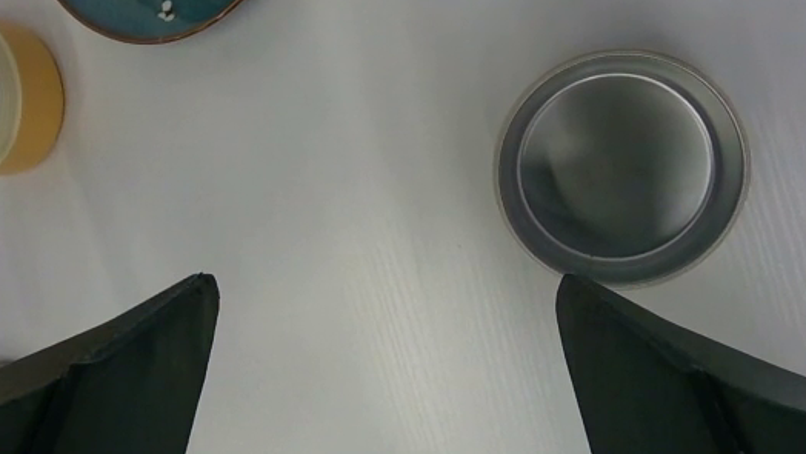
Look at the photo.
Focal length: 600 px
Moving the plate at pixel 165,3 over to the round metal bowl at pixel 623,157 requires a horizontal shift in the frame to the right.
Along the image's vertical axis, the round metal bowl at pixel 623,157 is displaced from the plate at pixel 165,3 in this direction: down.
